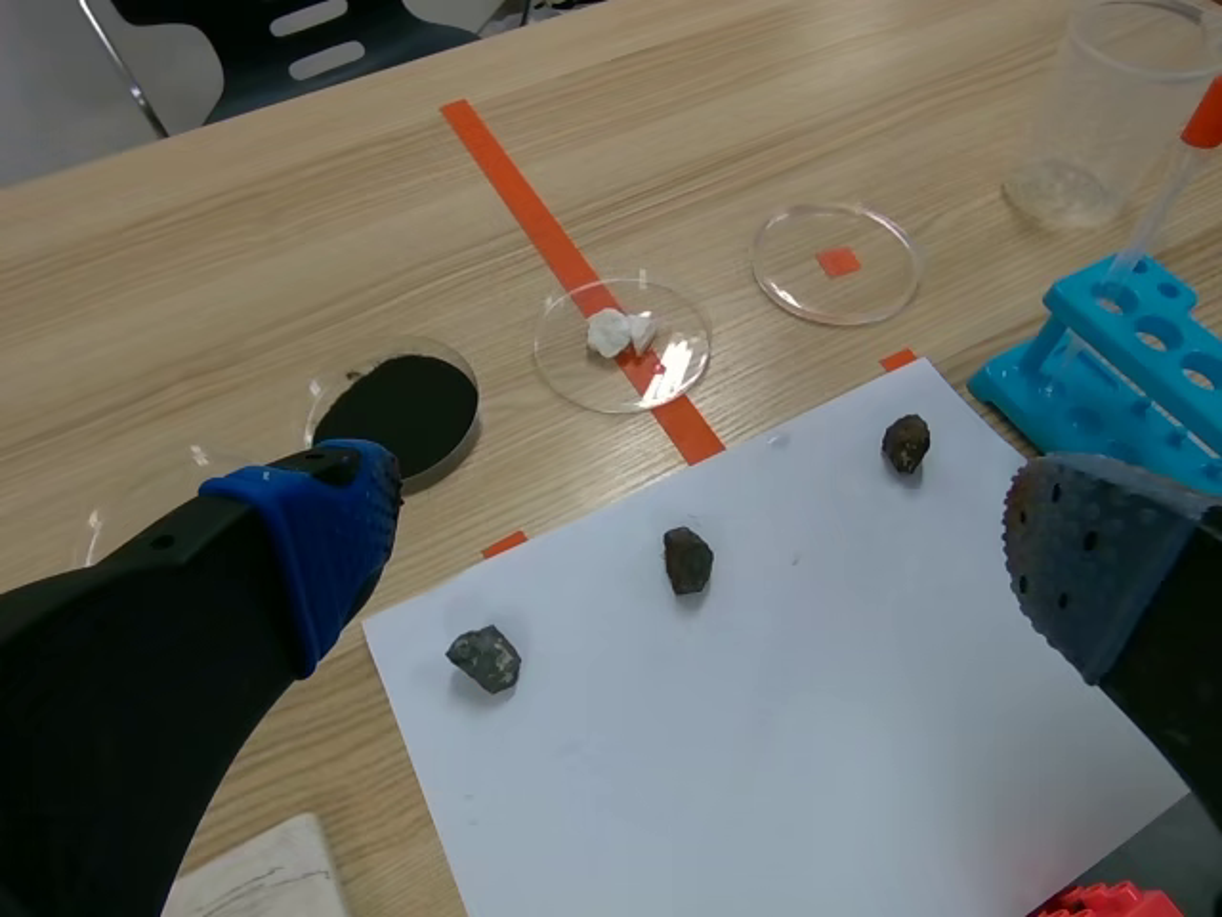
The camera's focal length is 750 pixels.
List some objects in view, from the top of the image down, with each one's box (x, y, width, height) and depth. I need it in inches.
1. clear plastic cup: [1002, 0, 220, 227]; 13.7 in
2. clear petri dish: [750, 204, 174, 121]; 16.3 in
3. red plastic part: [815, 246, 46, 33]; 16.3 in
4. blue test tube rack: [968, 256, 254, 237]; 11.4 in
5. clear petri dish: [535, 271, 177, 142]; 15.0 in
6. white stone: [588, 309, 44, 50]; 14.8 in
7. white stone: [626, 315, 33, 40]; 14.8 in
8. black powder dish: [313, 353, 166, 140]; 14.3 in
9. white paper sheet: [367, 361, 817, 556]; 11.7 in
10. dark rock: [882, 415, 48, 59]; 13.1 in
11. clear petri dish: [73, 445, 183, 122]; 13.5 in
12. dark rock: [664, 527, 50, 69]; 12.0 in
13. dark rock: [447, 625, 74, 68]; 11.2 in
14. white paper sheet: [162, 814, 186, 103]; 9.9 in

